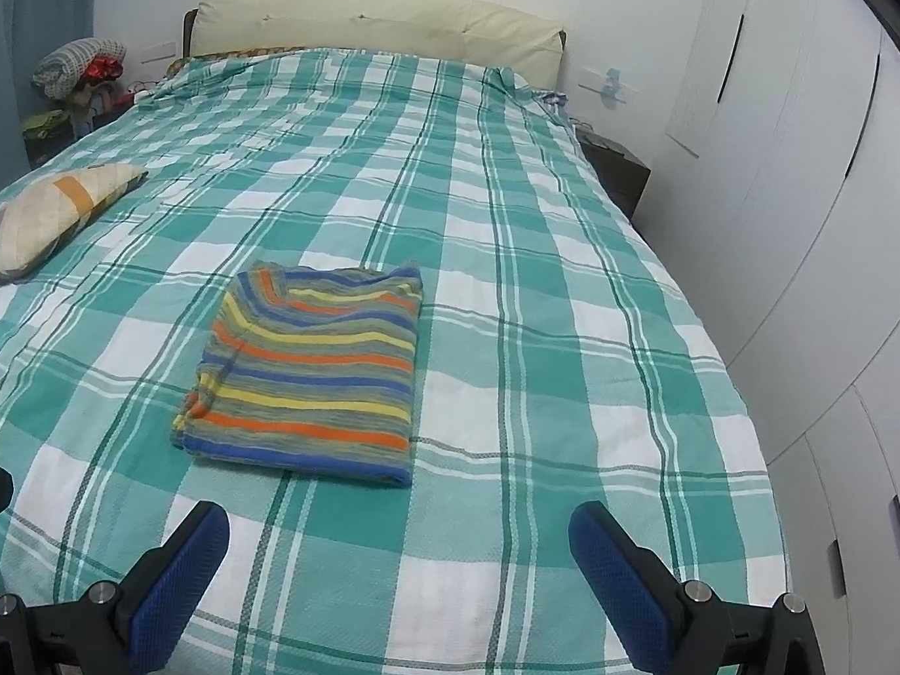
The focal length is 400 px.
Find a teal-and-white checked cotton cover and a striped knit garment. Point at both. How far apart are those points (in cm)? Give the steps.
Teal-and-white checked cotton cover: at (425, 630), depth ≈ 23.9 cm
Striped knit garment: at (305, 373), depth ≈ 34.2 cm
Gap across the image ≈ 20.3 cm
Depth gap = 34.2 - 23.9 = 10.3 cm
Straight-line distance = √(gap across the image² + depth gap²) = √(20.3² + 10.3²) = 22.8 cm
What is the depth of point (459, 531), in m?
0.287
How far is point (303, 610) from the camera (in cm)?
23.8
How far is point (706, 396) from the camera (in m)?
0.392
